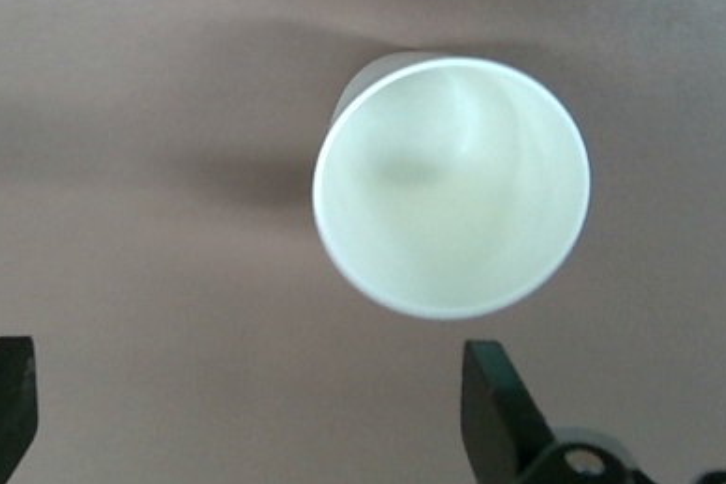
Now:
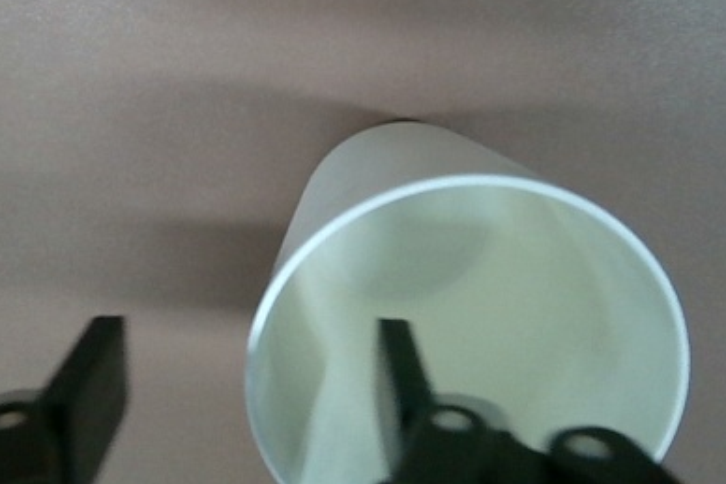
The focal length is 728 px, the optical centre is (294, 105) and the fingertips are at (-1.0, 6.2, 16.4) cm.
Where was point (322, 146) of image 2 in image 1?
[351, 68]
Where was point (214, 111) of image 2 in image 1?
[273, 43]
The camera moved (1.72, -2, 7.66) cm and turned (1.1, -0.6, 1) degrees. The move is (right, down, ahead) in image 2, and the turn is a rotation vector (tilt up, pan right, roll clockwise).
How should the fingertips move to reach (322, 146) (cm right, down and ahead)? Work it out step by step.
In image 1: (351, 68)
Lens distortion: small
Without the rotation = (351, 68) rotated by (-1.1, 0.6, -1) degrees = (358, 81)
Shift in y = 81 − 146 = -65 px
Pixels from centre = 81 − 105 = -24 px
Depth = (focal length × move down − pixels from centre × move ahead) / shift = (728 × (-2) − (-24) × 7.66) / (-65) = (-1456 − (-183.84)) / (-65) = -1272.16 / (-65) = 19.6 cm
Right of the camera = (x − centre x) × depth / focal length = (322 − 294) × 19.6 / 728 = 0.8 cm
Down from the camera = (y − centre y) × depth / focal length = (146 − 105) × 19.6 / 728 = 1.1 cm
From the fingertips = (right, down, depth) − fingertips = (0.8, 1.1, 19.6) − (-1.0, 6.2, 16.4) = (1.8, -5.1, 3.2) cm
Between the fingers? no
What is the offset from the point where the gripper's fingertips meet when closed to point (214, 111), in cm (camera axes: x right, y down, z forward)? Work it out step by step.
In image 1: (273, 43)
Lens distortion: small
Without the rotation = (273, 43) rotated by (-1.1, 0.6, -1) degrees = (280, 57)
Shift in x = 280 − 214 = 66 px
Pixels from centre = 280 − 294 = -14 px
Depth = (focal length × move right − pixels from centre × move ahead) / shift = (728 × 1.72 − (-14) × 7.66) / 66 = (1252.16 − (-107.24)) / 66 = 1359.4 / 66 = 20.6 cm
Right of the camera = (x − centre x) × depth / focal length = (214 − 294) × 20.6 / 728 = -2.3 cm
Down from the camera = (y − centre y) × depth / focal length = (111 − 105) × 20.6 / 728 = 0.2 cm
From the fingertips = (right, down, depth) − fingertips = (-2.3, 0.2, 20.6) − (-1.0, 6.2, 16.4) = (-1.3, -6.0, 4.2) cm
Between the fingers? no
